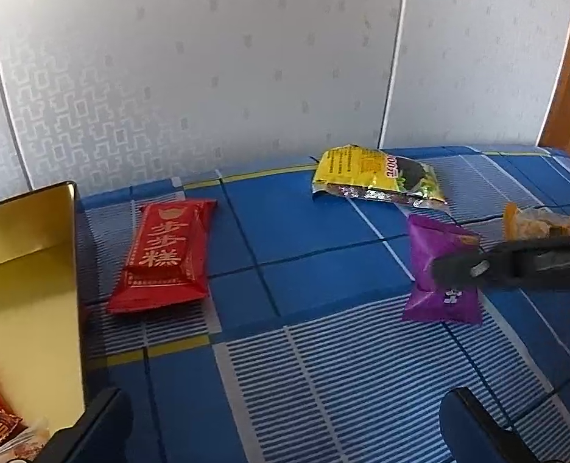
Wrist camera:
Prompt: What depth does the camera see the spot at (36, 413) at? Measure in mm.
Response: 148 mm

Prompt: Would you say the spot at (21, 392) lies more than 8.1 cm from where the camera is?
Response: yep

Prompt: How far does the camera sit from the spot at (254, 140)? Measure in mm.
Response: 383 mm

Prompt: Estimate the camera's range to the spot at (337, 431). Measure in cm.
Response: 15.7 cm

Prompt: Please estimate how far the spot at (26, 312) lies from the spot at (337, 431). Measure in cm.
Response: 20.8 cm

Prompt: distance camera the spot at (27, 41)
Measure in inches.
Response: 9.2 in

